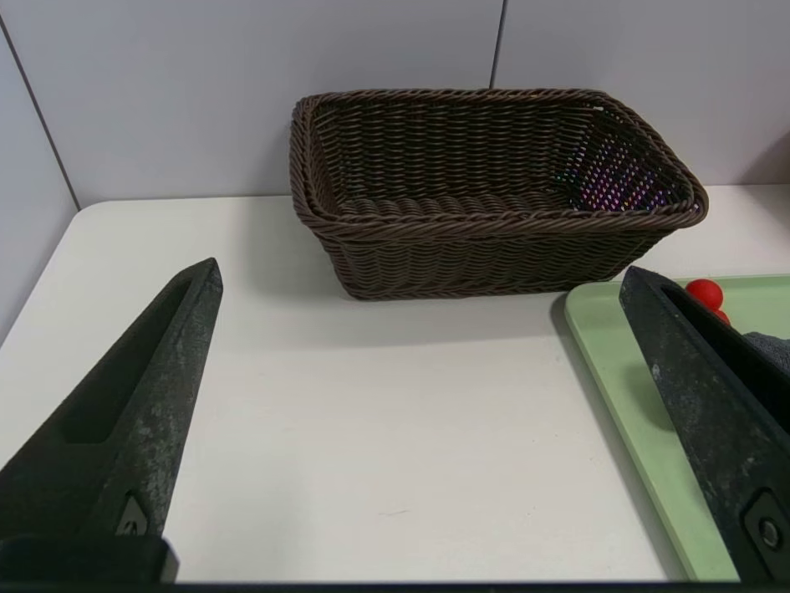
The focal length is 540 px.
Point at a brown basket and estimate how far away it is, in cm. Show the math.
Pixel: (496, 250)
Edge pixels: (292, 198), (701, 184)
Apparent size = sqrt((701 - 292)^2 + (198 - 184)^2) = 409 px
Actual size ≈ 29.4 cm
Depth = focal length * actual size / apparent size = 540 * 29.4 / 409 = 38.8 cm
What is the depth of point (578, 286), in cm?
43.1
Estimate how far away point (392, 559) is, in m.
0.290
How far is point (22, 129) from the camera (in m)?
0.444
